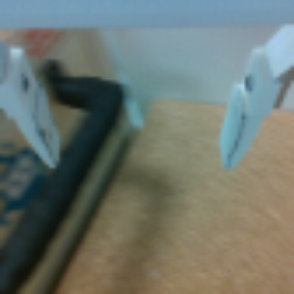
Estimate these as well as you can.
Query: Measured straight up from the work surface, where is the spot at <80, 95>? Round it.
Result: 15 cm
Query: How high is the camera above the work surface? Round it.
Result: 36 cm
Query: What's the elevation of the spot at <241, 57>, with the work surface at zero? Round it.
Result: 8 cm
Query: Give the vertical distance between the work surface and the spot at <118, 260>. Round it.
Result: 0 cm
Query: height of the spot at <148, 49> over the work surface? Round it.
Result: 8 cm
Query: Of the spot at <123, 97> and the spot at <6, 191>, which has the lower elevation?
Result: the spot at <6, 191>
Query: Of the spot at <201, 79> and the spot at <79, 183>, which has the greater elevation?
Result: the spot at <79, 183>
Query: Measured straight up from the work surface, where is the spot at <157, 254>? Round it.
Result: 0 cm
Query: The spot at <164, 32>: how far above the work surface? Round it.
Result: 11 cm
